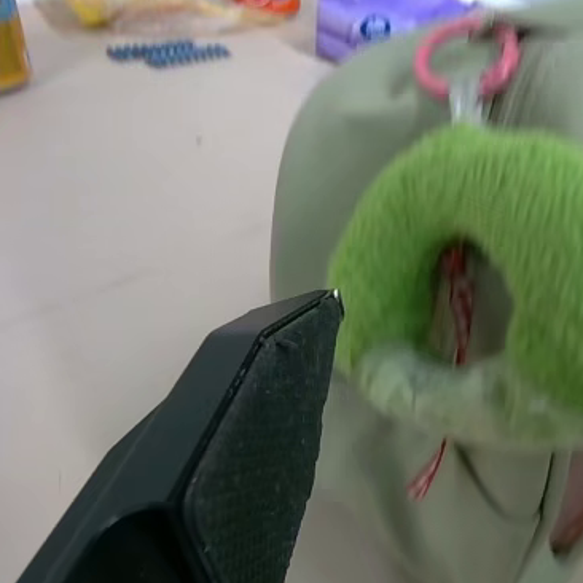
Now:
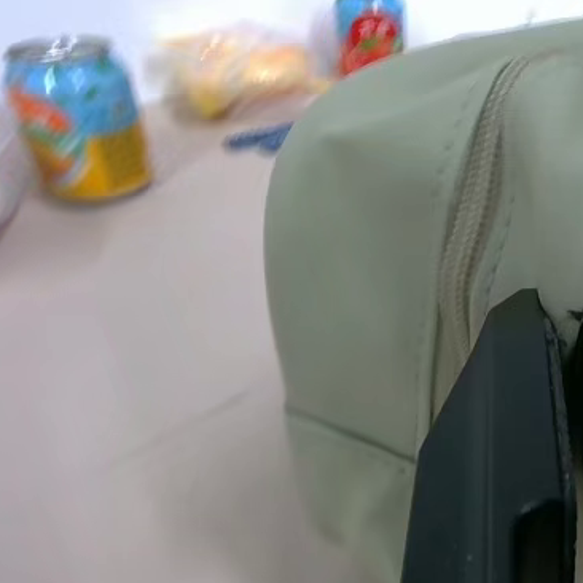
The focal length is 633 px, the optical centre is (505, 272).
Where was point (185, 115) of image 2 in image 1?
[62, 19]
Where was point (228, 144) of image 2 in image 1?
[113, 53]
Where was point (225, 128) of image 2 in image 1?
[107, 37]
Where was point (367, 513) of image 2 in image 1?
moved
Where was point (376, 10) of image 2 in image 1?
out of view
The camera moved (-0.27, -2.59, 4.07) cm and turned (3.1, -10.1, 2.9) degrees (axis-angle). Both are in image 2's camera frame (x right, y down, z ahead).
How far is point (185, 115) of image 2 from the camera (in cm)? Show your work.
In image 1: (62, 19)
Lens distortion: too large to triangulate
Depth ≈ 52.6 cm
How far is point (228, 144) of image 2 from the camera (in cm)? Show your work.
In image 1: (113, 53)
Lens distortion: too large to triangulate
Depth ≈ 48.6 cm
